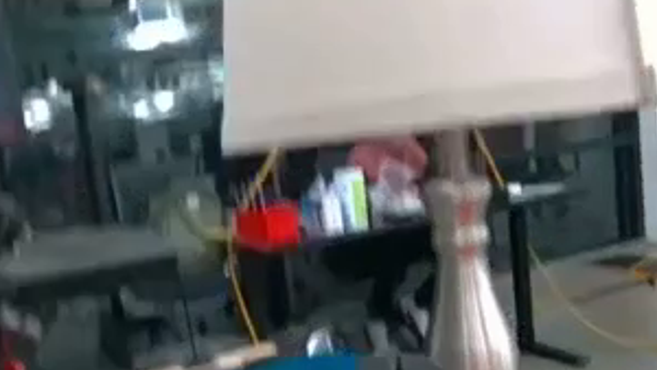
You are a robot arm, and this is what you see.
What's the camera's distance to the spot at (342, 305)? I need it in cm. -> Roughly 297.2 centimeters.
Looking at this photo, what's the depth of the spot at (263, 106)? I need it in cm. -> It's 33.8 centimeters away.
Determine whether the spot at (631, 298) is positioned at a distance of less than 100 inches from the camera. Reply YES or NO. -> NO
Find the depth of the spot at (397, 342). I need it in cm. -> Depth: 281.5 centimeters.
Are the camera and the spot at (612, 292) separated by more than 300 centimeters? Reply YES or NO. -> YES
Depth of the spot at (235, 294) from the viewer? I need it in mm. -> The spot at (235, 294) sits about 3027 millimeters away.
